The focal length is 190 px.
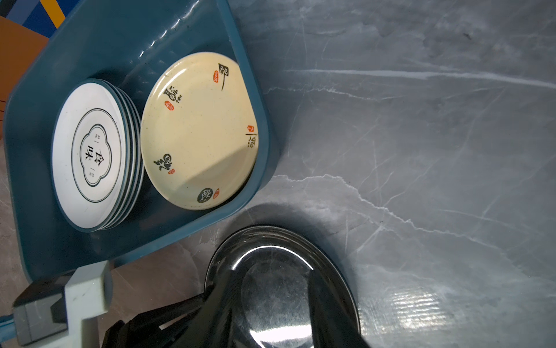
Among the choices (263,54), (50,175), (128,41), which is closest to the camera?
(263,54)

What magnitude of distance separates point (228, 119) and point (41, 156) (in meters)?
0.301

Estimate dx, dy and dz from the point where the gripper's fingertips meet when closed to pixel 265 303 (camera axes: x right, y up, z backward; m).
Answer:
(-0.006, -0.078, -0.105)

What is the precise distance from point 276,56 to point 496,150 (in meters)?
0.192

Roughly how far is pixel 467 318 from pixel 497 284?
31mm

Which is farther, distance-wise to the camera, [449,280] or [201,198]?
[201,198]

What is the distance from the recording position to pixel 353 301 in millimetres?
154

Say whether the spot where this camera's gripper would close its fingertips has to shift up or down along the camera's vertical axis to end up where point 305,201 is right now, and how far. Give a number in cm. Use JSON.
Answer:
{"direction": "up", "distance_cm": 2.1}

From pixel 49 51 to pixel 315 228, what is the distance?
355mm

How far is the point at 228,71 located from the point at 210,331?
195 mm

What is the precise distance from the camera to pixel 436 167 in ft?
0.496

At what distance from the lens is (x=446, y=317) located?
148mm

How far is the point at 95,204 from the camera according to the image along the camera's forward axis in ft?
0.843

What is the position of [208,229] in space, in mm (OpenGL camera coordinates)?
(-74, -66, -227)

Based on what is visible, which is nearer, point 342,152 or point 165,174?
point 342,152

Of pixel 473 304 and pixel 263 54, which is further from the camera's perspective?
pixel 263 54

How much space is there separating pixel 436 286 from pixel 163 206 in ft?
0.930

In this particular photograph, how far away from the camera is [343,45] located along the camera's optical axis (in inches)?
6.98

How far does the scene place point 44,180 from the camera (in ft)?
0.907

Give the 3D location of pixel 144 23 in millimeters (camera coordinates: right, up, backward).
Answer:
(-151, 161, -231)

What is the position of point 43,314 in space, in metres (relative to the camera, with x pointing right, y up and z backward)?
(-0.151, -0.090, -0.128)

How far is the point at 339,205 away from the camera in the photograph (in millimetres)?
176

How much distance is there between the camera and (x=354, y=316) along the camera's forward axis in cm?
15.3

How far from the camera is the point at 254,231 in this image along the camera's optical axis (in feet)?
0.610

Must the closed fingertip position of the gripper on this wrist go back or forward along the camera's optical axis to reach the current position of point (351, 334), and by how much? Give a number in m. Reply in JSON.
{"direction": "back", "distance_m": 0.035}

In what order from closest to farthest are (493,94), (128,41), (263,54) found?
(493,94), (263,54), (128,41)

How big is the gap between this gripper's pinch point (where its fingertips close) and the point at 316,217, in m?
0.099
